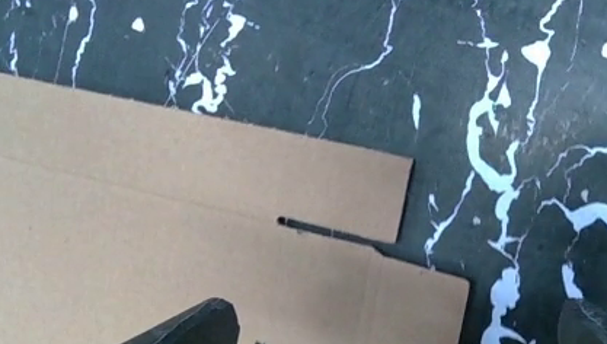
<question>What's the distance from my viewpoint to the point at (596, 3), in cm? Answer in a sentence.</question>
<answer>The point at (596, 3) is at a depth of 17.1 cm.</answer>
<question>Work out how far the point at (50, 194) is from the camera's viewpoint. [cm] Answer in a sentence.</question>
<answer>The camera sees the point at (50, 194) at a depth of 24.9 cm.</answer>
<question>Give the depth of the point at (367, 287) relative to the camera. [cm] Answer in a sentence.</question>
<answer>Looking through the camera, the point at (367, 287) is about 19.9 cm away.</answer>
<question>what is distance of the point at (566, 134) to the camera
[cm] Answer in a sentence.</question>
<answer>The point at (566, 134) lies at roughly 17.4 cm from the camera.</answer>
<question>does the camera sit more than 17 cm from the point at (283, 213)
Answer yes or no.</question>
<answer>Yes</answer>
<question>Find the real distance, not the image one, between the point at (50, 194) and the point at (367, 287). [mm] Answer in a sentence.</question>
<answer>Between the point at (50, 194) and the point at (367, 287), the distance is 124 mm.</answer>
